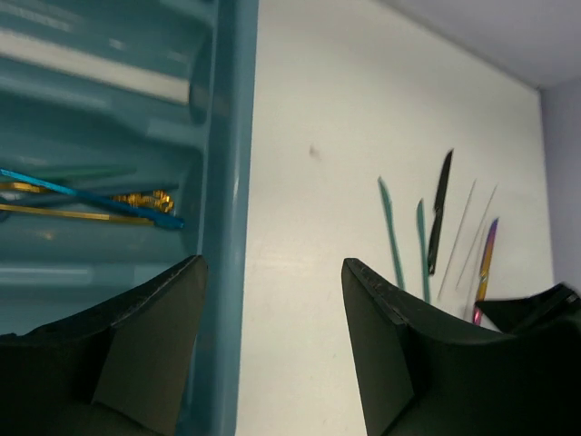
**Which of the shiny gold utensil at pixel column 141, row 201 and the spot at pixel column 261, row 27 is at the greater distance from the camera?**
The spot at pixel column 261, row 27.

